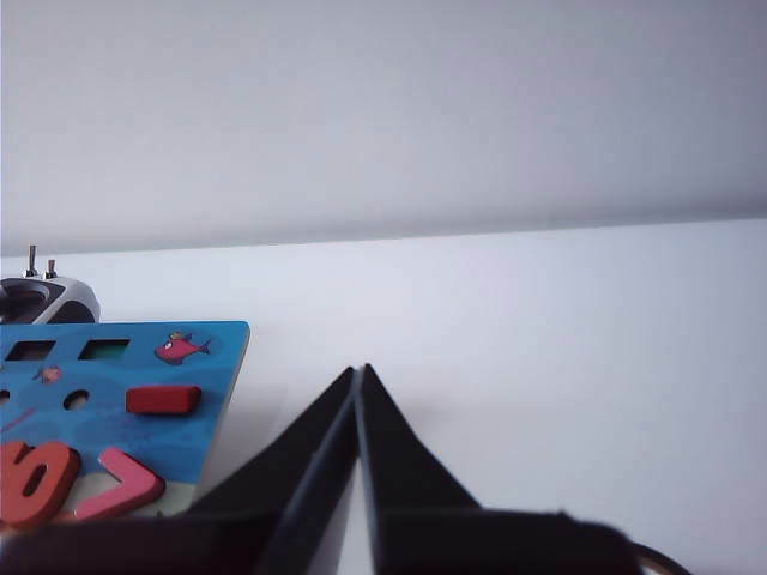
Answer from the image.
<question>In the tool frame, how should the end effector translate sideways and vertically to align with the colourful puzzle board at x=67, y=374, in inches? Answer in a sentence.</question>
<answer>Move the gripper 6.4 in left and 3.3 in down.</answer>
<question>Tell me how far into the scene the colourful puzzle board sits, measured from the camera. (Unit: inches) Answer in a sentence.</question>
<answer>I'd estimate 11.5 in.</answer>
